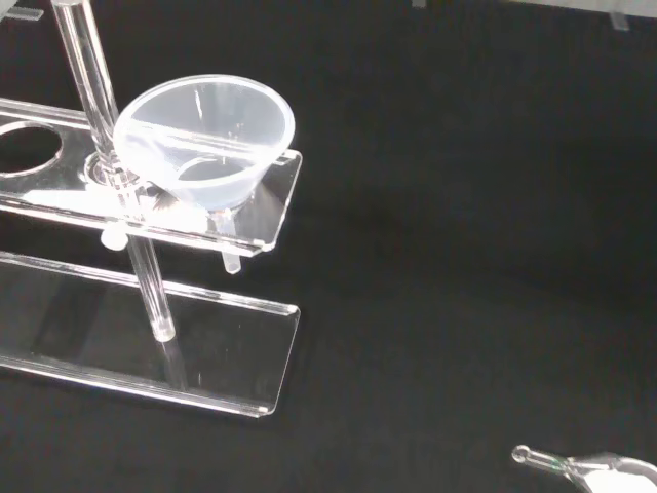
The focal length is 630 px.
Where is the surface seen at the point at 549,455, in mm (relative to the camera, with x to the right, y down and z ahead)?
(156, 149, 453)

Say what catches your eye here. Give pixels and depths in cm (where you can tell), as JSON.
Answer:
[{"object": "small clear scoop", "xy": [595, 467]}, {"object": "funnel", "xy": [206, 135], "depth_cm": 35.5}]

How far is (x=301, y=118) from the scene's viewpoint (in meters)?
0.676

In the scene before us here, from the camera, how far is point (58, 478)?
0.424 m

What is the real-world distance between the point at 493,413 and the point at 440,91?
39.3 centimetres

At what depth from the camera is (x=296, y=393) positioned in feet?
1.550

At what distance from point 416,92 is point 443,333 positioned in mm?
320

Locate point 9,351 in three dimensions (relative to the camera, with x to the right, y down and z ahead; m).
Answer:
(-0.243, 0.079, 0.479)

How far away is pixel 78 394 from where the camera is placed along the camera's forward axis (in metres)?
0.462

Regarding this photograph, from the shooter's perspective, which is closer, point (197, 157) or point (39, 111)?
point (197, 157)

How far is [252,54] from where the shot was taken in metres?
0.743

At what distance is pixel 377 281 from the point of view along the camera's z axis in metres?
0.543

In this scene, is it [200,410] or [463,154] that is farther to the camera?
[463,154]

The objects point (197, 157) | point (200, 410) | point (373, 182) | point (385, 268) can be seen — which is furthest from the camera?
point (373, 182)

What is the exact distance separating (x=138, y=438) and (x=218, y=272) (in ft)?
0.498

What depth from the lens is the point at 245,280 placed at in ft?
1.756

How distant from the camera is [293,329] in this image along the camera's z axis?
0.507m

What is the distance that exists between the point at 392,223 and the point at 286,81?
23.6 centimetres
